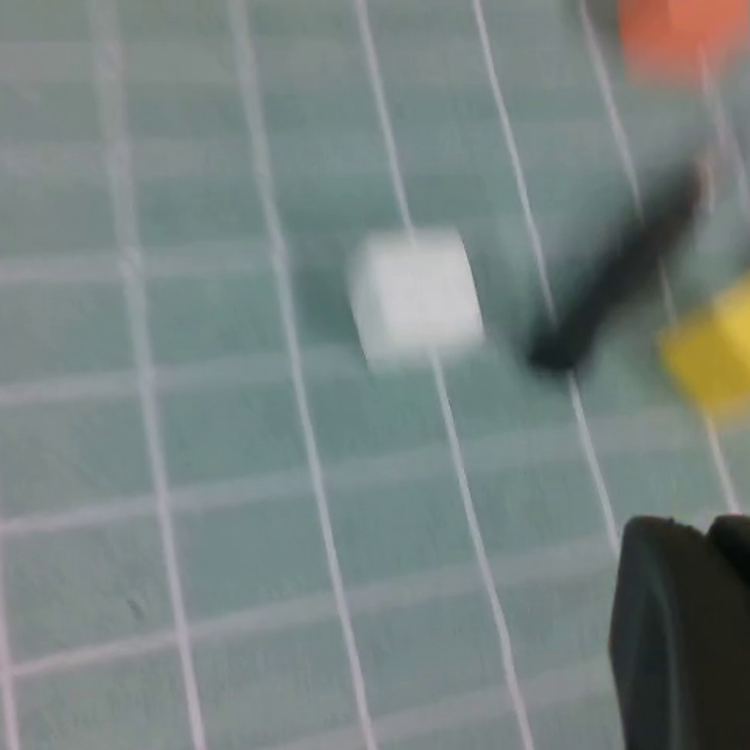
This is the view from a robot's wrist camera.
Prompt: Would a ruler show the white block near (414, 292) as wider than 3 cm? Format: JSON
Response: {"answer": true}

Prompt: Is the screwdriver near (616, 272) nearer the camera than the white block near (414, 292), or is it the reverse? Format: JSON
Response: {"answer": "white block"}

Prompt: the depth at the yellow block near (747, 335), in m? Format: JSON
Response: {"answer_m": 0.324}

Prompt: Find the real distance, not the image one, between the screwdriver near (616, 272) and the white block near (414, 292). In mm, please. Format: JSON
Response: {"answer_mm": 97}

